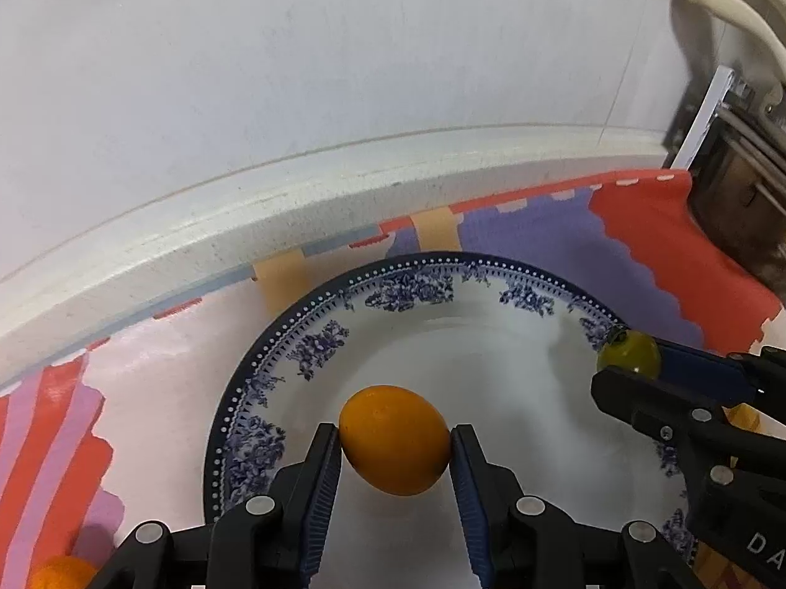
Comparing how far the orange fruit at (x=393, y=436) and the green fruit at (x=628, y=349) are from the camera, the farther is the green fruit.
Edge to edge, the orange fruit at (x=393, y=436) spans 1.4 in.
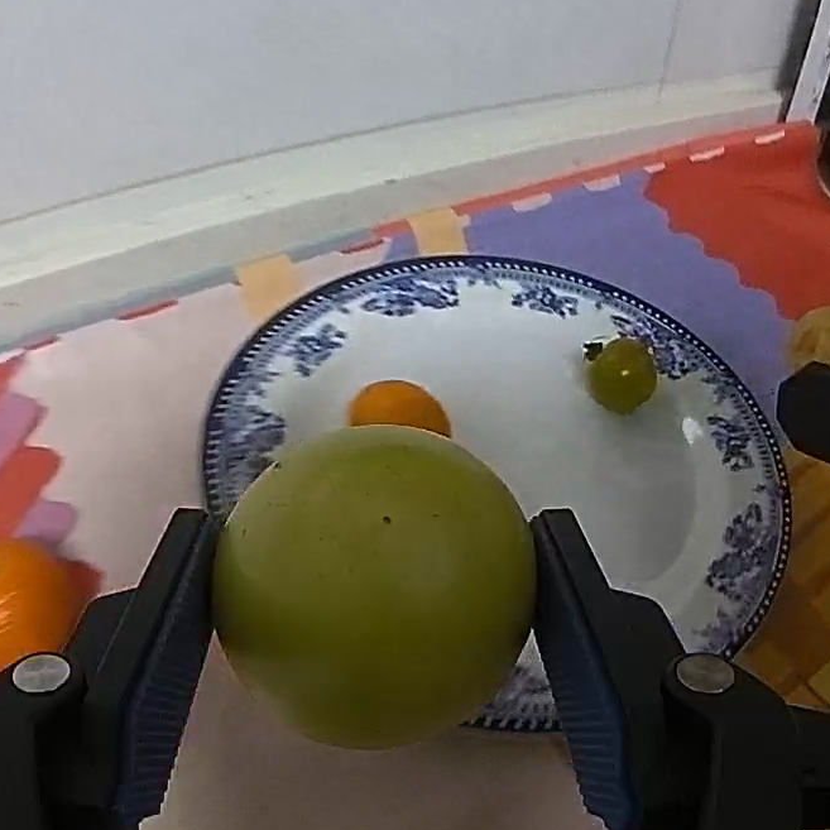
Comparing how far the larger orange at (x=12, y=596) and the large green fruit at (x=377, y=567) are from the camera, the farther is the larger orange.
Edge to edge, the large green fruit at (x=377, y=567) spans 1.7 in.
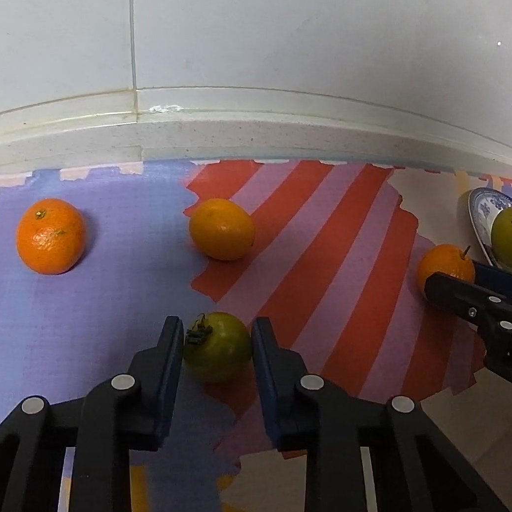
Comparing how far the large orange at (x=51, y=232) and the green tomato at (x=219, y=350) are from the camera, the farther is the large orange.
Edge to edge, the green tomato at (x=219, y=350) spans 1.1 in.
